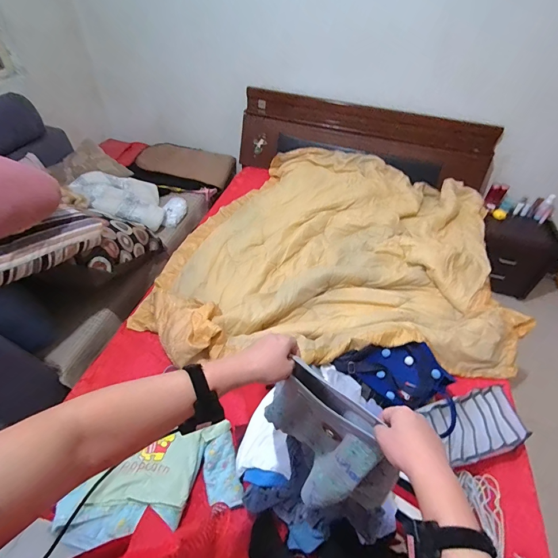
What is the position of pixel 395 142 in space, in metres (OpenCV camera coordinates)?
(0.761, -0.888, 2.199)

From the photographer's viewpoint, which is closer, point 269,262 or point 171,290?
point 171,290

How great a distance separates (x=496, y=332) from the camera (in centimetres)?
130.1

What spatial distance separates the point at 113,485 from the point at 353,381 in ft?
2.576

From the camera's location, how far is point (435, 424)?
1.010 m

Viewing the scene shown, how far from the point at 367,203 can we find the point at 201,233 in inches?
37.84

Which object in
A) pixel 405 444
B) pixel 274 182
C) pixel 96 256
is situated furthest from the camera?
pixel 274 182

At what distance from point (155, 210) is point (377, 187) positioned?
1358 mm

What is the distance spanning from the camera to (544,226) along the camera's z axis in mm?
2145

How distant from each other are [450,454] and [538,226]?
1820mm

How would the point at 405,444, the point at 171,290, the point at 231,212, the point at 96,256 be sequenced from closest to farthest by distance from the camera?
the point at 405,444
the point at 96,256
the point at 171,290
the point at 231,212

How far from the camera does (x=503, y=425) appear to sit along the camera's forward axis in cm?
107.4

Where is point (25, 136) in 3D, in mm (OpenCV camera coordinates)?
(-1402, -786, 1859)

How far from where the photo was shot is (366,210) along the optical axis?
75.47 inches

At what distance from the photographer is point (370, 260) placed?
5.668ft

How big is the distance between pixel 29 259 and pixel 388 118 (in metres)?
2.092

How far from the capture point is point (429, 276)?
162.1 centimetres

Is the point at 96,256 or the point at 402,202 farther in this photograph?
the point at 402,202

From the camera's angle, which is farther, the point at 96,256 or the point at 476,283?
the point at 476,283

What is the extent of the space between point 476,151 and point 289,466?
6.968 feet

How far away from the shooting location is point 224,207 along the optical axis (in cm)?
198.6

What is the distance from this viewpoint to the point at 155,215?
193.5 centimetres

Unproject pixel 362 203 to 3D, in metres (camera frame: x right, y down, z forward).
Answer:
(0.483, -0.436, 1.957)
